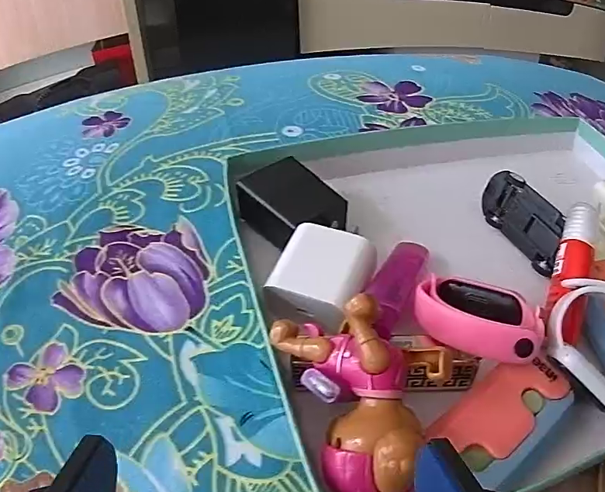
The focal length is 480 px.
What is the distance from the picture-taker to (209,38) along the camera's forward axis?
121.1cm

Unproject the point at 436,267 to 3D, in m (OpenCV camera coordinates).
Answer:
(0.073, 0.010, 0.253)

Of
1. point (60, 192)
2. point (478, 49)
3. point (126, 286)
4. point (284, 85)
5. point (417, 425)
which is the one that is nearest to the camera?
point (417, 425)

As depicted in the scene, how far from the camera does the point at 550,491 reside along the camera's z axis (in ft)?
0.525

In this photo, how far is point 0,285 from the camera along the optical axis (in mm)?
247

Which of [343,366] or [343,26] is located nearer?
[343,366]

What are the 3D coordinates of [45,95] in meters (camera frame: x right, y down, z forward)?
(-0.570, -0.364, 0.935)

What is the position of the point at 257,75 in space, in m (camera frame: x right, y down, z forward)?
(-0.040, -0.162, 0.429)

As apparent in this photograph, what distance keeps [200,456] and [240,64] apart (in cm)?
127.5

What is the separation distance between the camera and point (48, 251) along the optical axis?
26.8cm

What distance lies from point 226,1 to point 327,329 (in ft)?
3.919

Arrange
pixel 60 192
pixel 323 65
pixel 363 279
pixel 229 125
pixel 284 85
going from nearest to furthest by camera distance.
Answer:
1. pixel 363 279
2. pixel 60 192
3. pixel 229 125
4. pixel 284 85
5. pixel 323 65

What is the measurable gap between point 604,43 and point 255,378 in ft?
6.802

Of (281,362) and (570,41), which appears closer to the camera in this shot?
(281,362)

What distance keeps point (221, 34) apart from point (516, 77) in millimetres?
972

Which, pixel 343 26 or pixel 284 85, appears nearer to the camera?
pixel 284 85

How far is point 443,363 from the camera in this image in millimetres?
171

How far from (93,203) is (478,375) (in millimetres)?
258

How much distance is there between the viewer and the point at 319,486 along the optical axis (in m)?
0.143

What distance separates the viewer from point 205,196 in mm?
307

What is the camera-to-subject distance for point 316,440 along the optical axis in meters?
0.178

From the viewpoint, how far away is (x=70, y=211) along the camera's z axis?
11.62 inches

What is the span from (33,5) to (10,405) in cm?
137.9
